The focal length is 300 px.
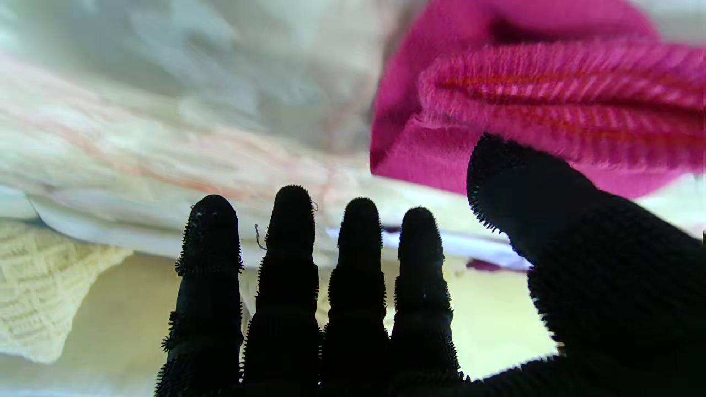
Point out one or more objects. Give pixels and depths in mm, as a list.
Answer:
- pink sock (524, 99): 81 mm

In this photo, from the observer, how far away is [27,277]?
1.402 ft

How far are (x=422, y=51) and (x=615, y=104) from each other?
0.053 metres

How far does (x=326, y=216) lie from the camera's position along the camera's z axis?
0.278 m

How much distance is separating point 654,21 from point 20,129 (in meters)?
0.291

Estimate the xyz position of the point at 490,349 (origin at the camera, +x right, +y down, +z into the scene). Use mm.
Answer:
(248, 258, 526)

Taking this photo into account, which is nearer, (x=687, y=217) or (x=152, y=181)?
(x=687, y=217)

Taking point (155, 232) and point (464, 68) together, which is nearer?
point (464, 68)

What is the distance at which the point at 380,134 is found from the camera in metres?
0.126

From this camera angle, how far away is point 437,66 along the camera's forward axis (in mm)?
84

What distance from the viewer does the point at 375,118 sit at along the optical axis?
4.61 inches

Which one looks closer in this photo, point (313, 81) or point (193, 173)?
point (313, 81)

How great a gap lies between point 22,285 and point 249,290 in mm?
311

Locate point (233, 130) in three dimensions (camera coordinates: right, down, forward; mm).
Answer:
(-55, -34, 144)

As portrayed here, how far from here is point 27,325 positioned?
40.3 centimetres

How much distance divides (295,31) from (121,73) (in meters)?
0.077

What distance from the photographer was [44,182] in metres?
0.307

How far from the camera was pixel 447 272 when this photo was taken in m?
0.557
